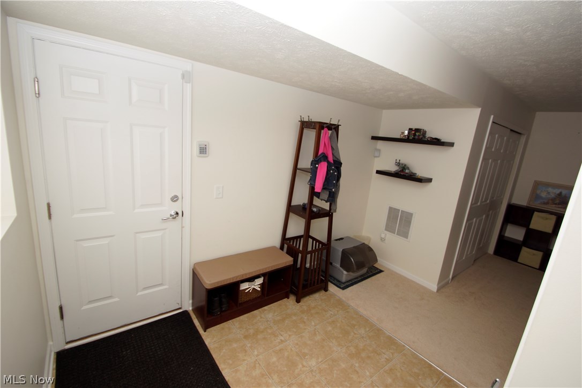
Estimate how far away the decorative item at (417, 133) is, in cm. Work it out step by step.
Opposite edges: (406, 133), (426, 134)
Real span ≈ 23.8 cm
Apparent span = √((426 - 406)² + (134 - 133)²) = 20 px
Focal length ≈ 240 px
Depth = focal length · real span / apparent span = 240 · 23.8 / 20 = 285.6 cm
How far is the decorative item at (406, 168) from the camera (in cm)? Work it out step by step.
Opposite edges: (395, 166), (417, 173)
Real span ≈ 28.4 cm
Apparent span = √((417 - 395)² + (173 - 166)²) = 23 px
Depth = focal length · real span / apparent span = 240 · 28.4 / 23 = 296.3 cm
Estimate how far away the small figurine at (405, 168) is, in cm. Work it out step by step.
Opposite edges: (394, 161), (418, 175)
Real span ≈ 33.9 cm
Apparent span = √((418 - 394)² + (175 - 161)²) = 28 px
Depth = focal length · real span / apparent span = 240 · 33.9 / 28 = 290.6 cm
